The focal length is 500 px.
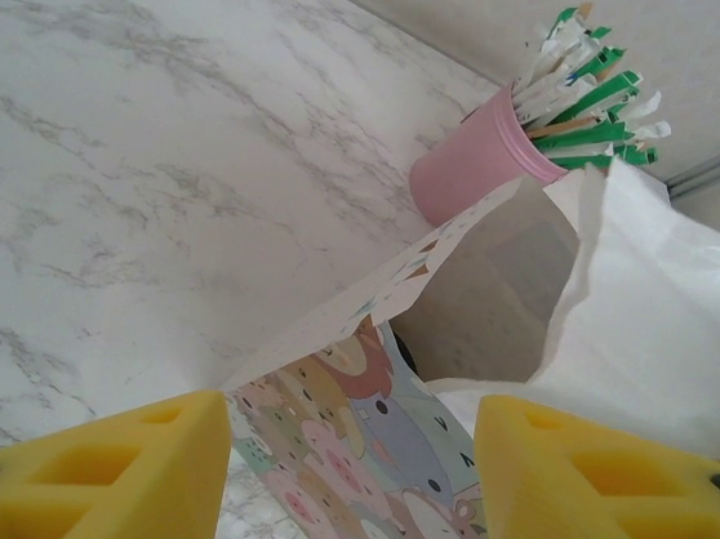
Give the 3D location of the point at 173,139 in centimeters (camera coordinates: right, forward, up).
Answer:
(-16.7, 44.5, 11.6)

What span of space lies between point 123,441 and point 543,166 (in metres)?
0.453

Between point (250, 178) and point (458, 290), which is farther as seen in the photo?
point (250, 178)

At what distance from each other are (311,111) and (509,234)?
0.345 meters

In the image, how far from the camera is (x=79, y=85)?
0.416 m

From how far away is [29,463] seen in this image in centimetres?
6.5

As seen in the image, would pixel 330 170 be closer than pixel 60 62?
No

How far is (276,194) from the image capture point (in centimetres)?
48.1

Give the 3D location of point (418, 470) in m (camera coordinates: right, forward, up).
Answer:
(0.024, 0.211, -0.084)

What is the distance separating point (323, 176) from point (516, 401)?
0.452 meters

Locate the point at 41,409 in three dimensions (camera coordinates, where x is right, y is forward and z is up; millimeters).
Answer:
(-212, 329, -93)

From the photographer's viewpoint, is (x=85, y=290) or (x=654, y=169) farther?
(x=654, y=169)

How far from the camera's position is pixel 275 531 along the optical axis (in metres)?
0.379

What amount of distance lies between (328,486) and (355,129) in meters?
0.391

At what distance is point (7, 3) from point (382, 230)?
0.388 meters

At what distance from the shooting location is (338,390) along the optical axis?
0.719ft

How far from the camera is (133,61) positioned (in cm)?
44.9

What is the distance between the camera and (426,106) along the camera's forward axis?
2.103 feet

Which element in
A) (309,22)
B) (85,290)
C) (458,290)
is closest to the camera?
(458,290)

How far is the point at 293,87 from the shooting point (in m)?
0.538

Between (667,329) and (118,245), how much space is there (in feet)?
1.205

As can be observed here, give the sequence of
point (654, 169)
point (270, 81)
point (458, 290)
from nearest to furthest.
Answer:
point (458, 290) < point (270, 81) < point (654, 169)

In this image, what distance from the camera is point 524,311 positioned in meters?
0.279
